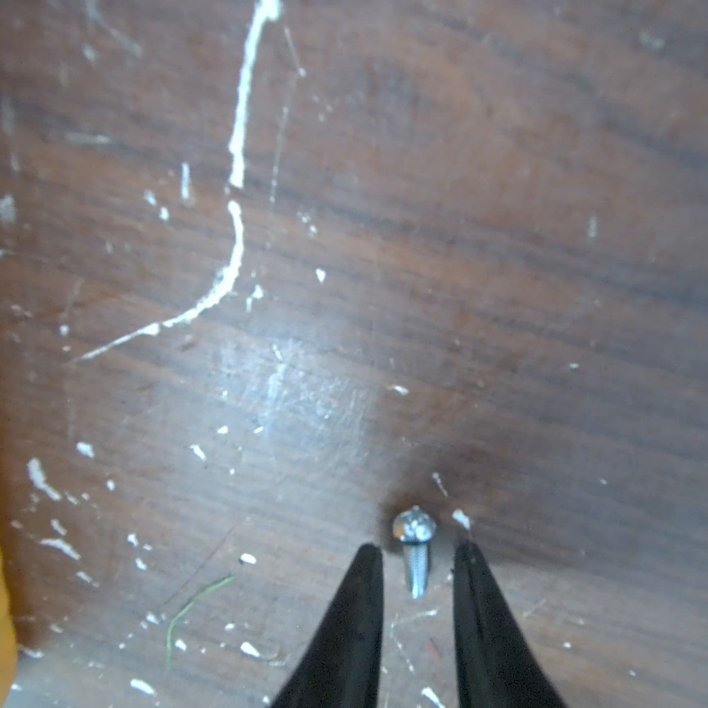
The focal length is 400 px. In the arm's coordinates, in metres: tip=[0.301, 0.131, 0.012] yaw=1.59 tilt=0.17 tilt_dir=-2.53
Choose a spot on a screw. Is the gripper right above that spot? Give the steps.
Screw: at (415, 554)
Spot straight below the gripper: (414, 562)
Gap right in the image ≈ 0.000 m
Gap up in the image ≈ 0.003 m
Image right, in the arm's axes = (cos(yaw), sin(yaw)) = (cos(1.59), sin(1.59)) = (-0.019, 1.000)
Image up, in the arm's axes = (-sin(yaw), cos(yaw)) = (-1.000, -0.019)
Move = gap right * image right + gap up * image up = 0.000 * (-0.019, 1.000) + 0.003 * (-1.000, -0.019) = (-0.003, 0.000) m
New position = tip + move = (0.301, 0.131) + (-0.003, 0.000) = (0.298, 0.131) m
Length of the move = sqrt((-0.003)^2 + 0.000^2) = 0.003 m
Lined up (within 0.02 m)? 0.003 < 0.02, so yes
